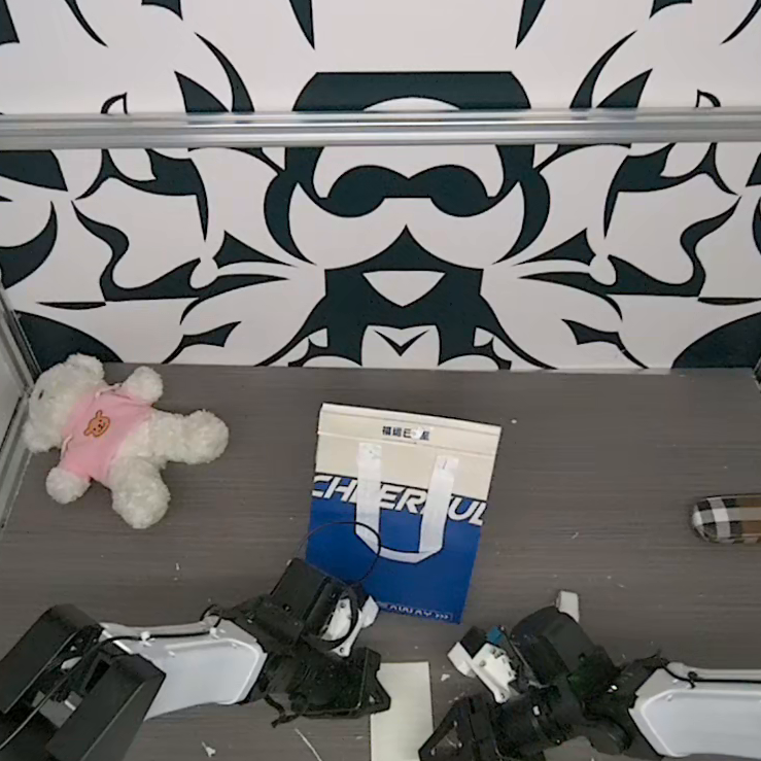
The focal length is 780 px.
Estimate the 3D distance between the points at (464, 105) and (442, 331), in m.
0.351
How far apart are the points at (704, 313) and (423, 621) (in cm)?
66.0
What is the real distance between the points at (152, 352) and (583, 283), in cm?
67.2
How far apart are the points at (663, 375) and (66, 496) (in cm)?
94.0
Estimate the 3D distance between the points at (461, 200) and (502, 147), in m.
0.084
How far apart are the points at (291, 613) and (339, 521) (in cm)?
15.3
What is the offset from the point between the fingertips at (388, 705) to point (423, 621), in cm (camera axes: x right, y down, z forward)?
4.3, -8.7, 4.1
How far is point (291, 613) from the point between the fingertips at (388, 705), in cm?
21.7
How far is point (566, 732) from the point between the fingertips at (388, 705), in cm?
21.8
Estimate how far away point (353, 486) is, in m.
0.864
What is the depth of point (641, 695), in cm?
65.0
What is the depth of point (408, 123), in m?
0.950
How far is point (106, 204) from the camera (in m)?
1.036
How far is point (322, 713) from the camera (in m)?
0.822
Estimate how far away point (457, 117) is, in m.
0.952
